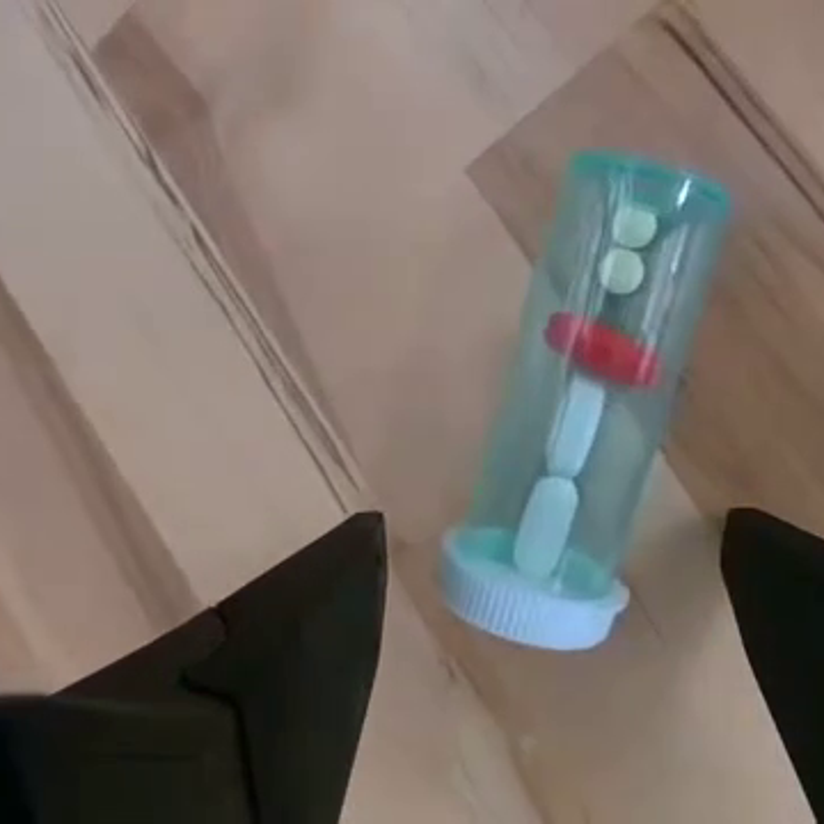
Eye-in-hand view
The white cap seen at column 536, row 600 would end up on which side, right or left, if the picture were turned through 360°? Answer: Right
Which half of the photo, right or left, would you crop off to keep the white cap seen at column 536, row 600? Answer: Left
